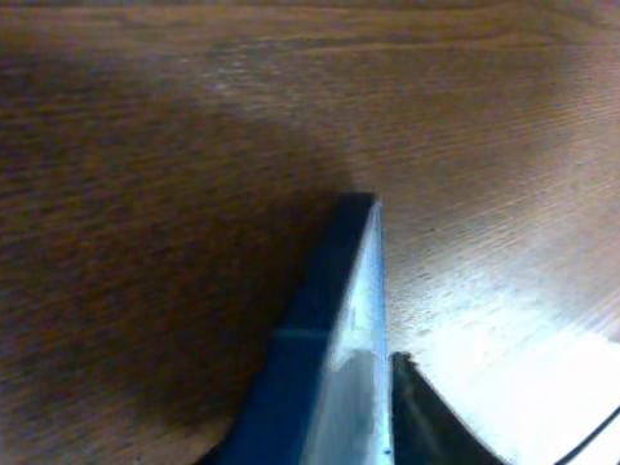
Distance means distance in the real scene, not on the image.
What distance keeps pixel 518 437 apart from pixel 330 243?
0.626 ft

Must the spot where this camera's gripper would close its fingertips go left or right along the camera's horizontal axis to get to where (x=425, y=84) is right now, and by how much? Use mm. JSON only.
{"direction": "right", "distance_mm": 18}

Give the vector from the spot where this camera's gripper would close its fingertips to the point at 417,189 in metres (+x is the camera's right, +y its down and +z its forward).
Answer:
(0.018, -0.045, 0.007)

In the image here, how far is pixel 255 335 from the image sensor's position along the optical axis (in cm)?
8.9

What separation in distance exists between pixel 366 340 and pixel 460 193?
0.055 metres

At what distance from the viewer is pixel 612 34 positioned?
13.2 cm

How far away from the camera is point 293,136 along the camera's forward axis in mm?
78

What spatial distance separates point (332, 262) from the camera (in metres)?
0.079

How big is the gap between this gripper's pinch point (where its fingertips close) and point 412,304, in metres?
0.033

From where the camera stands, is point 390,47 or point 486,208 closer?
point 390,47

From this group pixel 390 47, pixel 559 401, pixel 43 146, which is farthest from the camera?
pixel 559 401

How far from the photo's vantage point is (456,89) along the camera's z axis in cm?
9.8

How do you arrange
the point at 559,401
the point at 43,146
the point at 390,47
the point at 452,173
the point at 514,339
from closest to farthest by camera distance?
the point at 43,146
the point at 390,47
the point at 452,173
the point at 514,339
the point at 559,401

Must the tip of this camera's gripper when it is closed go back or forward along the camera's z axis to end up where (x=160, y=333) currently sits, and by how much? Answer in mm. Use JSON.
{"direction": "back", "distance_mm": 18}

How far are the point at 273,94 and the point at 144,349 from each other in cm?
5.0

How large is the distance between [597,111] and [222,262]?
14.6cm

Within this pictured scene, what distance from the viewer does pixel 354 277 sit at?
74 millimetres

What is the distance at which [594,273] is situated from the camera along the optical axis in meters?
0.194

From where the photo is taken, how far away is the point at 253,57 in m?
0.070

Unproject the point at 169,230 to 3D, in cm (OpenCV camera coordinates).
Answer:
(-2.3, 0.0, 7.1)

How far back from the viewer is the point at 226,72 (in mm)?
68

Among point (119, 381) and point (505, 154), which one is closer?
point (119, 381)

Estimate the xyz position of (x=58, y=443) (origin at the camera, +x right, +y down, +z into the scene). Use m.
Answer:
(-0.041, 0.035, 0.073)

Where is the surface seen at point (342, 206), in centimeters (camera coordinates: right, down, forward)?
(0.7, -0.6, 9.0)

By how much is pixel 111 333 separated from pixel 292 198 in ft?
0.127

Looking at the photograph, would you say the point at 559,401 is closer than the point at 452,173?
No

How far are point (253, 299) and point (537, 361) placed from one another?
163 mm
